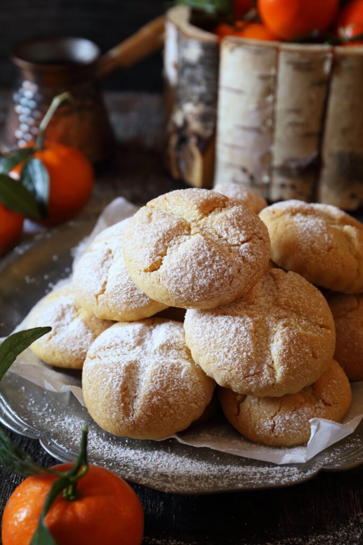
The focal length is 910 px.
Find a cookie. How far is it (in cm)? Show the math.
Pixel: (266, 337)
Edge pixels: (191, 354), (333, 322)
Size in the image = √((333 − 191)² + (354 − 322)²) = 146 px
Real size ≈ 6.2 cm
Depth = focal length × real size ÷ size in the image = 910 × 6.2 ÷ 146 = 38.6 cm
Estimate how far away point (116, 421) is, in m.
0.389
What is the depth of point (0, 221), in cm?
54.4
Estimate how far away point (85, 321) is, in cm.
43.4
